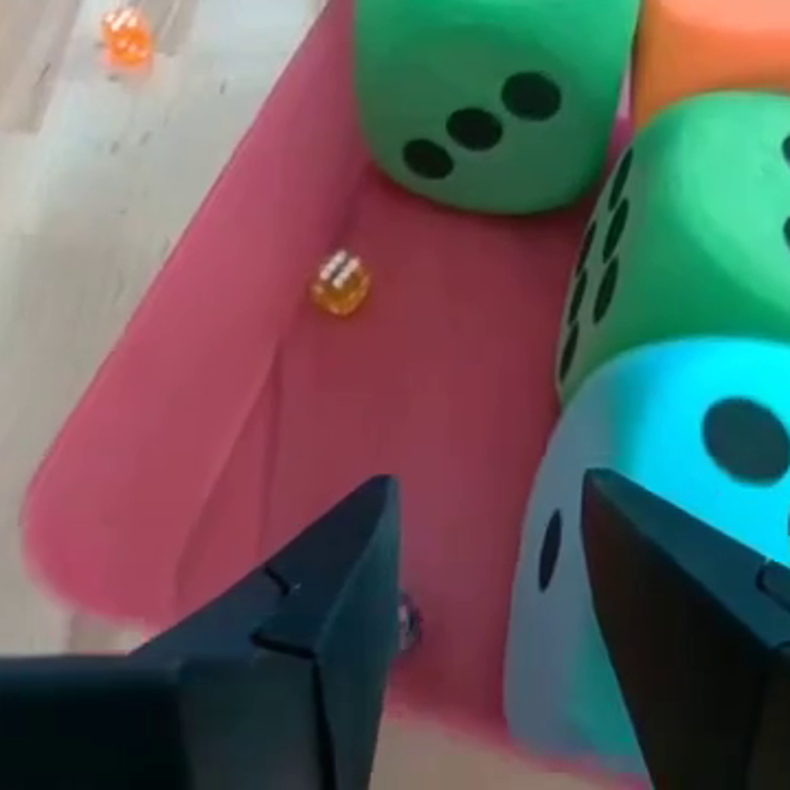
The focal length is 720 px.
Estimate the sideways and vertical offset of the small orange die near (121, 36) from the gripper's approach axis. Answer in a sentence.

It's 12.9 centimeters to the left and 8.7 centimeters up.

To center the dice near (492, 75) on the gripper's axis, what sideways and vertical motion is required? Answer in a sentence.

The alignment correction needed for the dice near (492, 75) in the tool frame is 0.4 centimeters to the right and 6.8 centimeters up.

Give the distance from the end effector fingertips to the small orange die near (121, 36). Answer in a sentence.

It's 25.3 centimeters.

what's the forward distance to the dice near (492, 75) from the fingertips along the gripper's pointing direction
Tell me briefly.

11.7 centimeters in the pointing direction.

